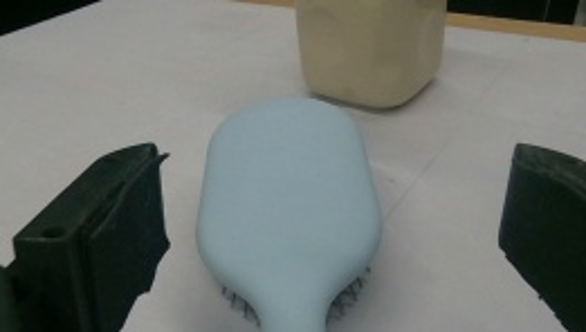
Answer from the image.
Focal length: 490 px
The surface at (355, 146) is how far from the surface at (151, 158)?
12.9 centimetres
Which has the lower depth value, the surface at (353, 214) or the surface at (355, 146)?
The surface at (353, 214)
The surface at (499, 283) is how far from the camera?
19.3 centimetres
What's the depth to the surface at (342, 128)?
21.9 centimetres
